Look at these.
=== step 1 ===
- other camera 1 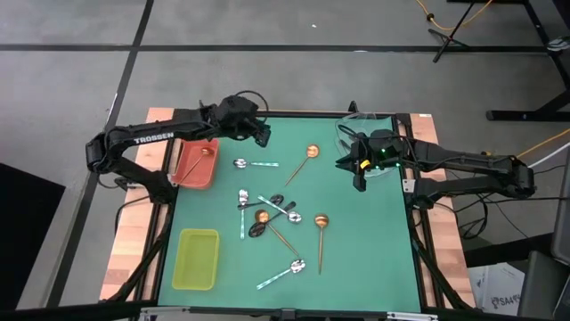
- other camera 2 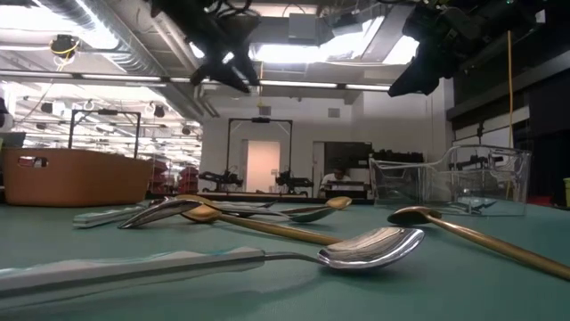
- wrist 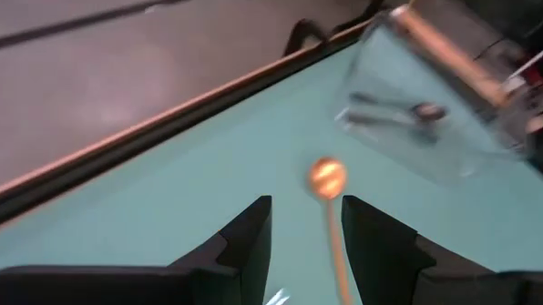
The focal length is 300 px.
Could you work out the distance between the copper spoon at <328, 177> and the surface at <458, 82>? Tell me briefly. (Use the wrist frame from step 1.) The distance is about 15.9 inches.
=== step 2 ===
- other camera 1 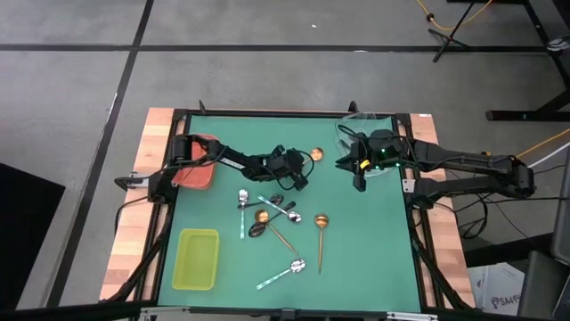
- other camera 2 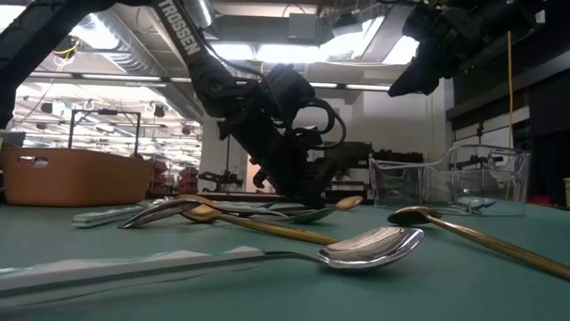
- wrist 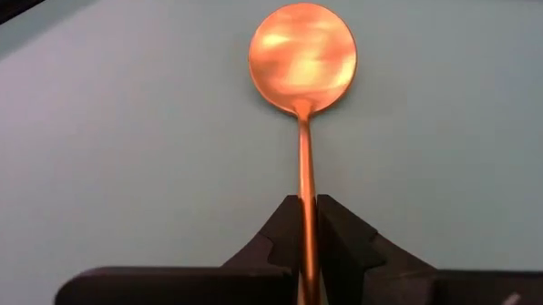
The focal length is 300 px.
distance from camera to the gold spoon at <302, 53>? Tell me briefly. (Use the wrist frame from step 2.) Estimated at 5.5 inches.
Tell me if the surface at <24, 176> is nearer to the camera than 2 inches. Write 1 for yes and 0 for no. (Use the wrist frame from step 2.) 0
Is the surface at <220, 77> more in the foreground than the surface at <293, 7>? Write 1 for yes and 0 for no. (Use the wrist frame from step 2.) 0
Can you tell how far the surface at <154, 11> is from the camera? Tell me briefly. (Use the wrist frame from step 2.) That's 7.9 inches.
